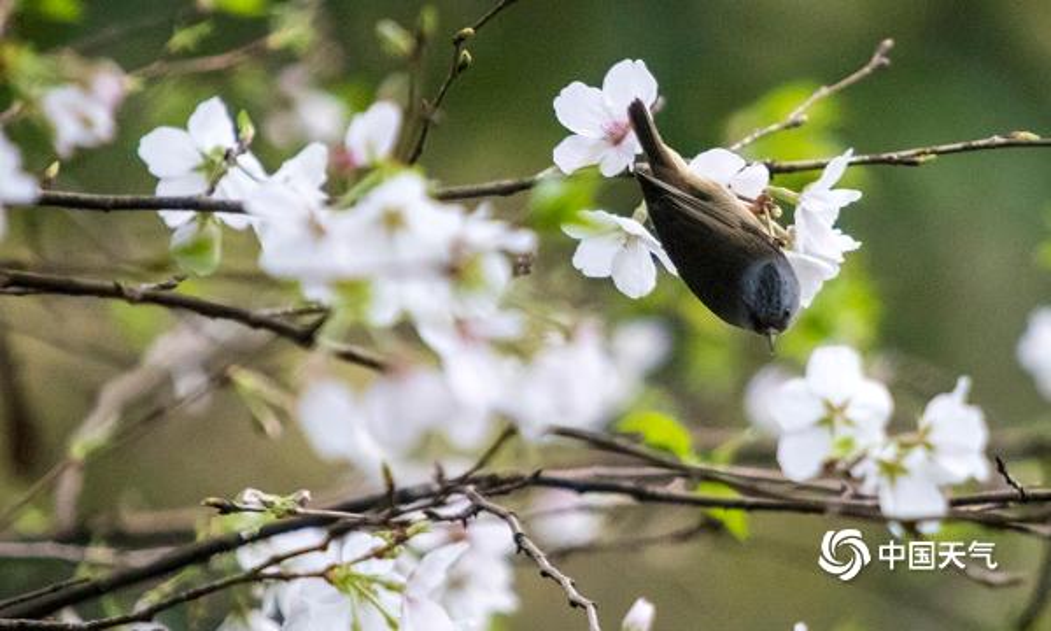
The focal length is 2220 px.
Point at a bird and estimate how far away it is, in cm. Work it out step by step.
Position in the image: (715, 239)
Endpoints: (627, 111), (783, 330)
Apparent size = √((783 - 627)² + (330 - 111)²) = 269 px
Real size ≈ 8.7 cm
Distance from the camera = focal length × real size / apparent size = 2220 × 8.7 / 269 = 71.8 cm
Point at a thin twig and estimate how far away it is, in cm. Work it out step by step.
Position in the image: (820, 95)
Endpoints: (731, 149), (892, 46)
Apparent size = √((892 - 731)² + (149 - 46)²) = 191 px
Real size ≈ 6.4 cm
Distance from the camera = focal length × real size / apparent size = 2220 × 6.4 / 191 = 74.4 cm
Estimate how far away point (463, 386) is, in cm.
56.4
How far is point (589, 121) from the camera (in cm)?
69.0
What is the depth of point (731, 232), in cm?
72.2
